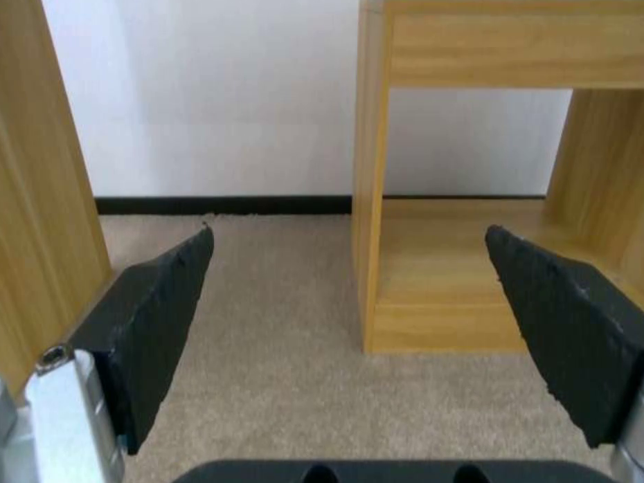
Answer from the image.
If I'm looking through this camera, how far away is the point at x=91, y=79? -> 0.939 metres, roughly.
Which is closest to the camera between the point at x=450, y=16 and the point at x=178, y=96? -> Should be the point at x=450, y=16.
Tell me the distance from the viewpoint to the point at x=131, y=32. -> Roughly 0.898 metres from the viewpoint.
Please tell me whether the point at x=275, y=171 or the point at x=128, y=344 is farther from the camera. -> The point at x=275, y=171 is the farther one.
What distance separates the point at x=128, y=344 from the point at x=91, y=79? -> About 1.121 metres, straight-line.
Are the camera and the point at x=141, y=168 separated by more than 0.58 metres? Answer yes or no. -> yes
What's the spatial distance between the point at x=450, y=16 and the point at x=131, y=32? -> About 0.850 metres apart.
